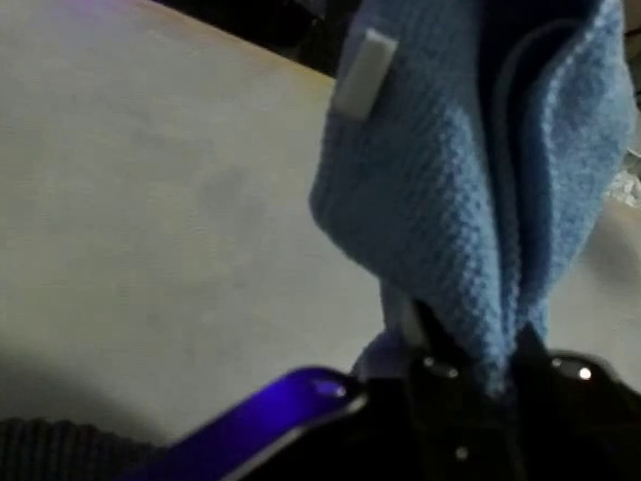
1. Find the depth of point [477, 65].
13.6 cm
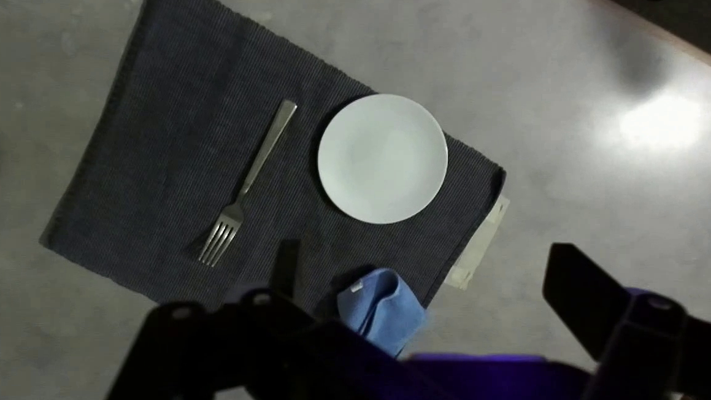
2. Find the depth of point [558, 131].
50.8 cm
